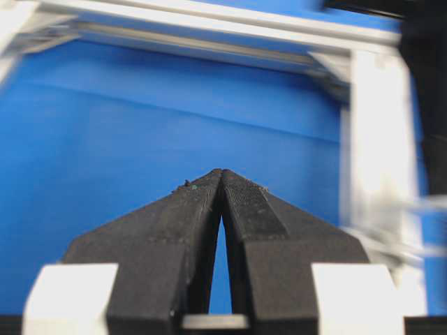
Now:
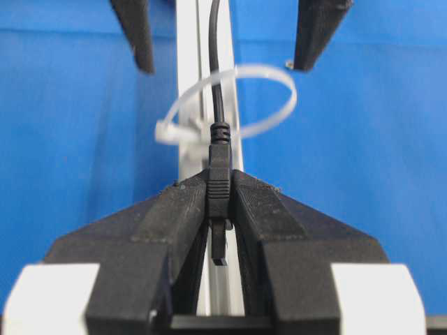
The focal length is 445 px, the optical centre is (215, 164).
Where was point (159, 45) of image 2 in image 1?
[323, 147]
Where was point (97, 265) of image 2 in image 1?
on the gripper
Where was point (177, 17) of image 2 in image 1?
[354, 130]
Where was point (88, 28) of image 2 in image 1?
[259, 123]
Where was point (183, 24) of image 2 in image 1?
[360, 136]
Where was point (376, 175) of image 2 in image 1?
out of view
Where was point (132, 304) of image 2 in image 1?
on the gripper
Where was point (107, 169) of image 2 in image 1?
hidden
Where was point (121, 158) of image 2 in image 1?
hidden
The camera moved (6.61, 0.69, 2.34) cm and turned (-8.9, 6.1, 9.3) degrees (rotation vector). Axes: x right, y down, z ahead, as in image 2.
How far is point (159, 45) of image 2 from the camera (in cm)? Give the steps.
In image 1: (323, 147)
Lens distortion: small
Without the rotation = (323, 147) rotated by (8.9, -6.1, -9.3) degrees = (266, 64)
Parallax in x = 266 − 159 = 107 px
Pixels from centre = 266 − 215 = 51 px
Depth = (focal length × move right − pixels from centre × move ahead) / parallax = (445 × 6.61 − 51 × 2.34) / 107 = (2941.45 − 119.34) / 107 = 2822.11 / 107 = 26.4 cm
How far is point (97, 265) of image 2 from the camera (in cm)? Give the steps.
In image 1: it moves with the camera, so can't triangulate
Depth by eye ≈ 6.9 cm
